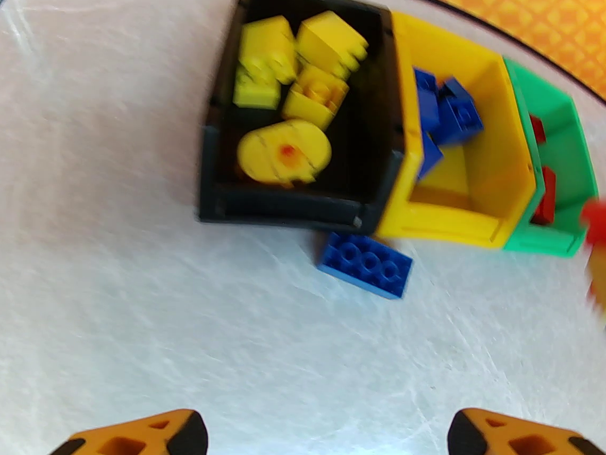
Counting only the direction the gripper points, the black bin at x=347, y=197 is ahead of the jaw tips by 15.5 centimetres.
The separation between the fingertips and the blue brick at x=371, y=265 measures 17.1 centimetres.
Lining up the fingers on the black bin at x=347, y=197 means moving them 3.1 centimetres right and 0.7 centimetres up.
The yellow bin at x=472, y=199 sits 27.2 centimetres from the gripper's fingertips.
The lateral shift required before the jaws line up with the yellow lego at x=328, y=44 is 2.1 centimetres right.
Along where the gripper points, the separation between its tips and the yellow lego at x=328, y=44 is 20.5 centimetres.
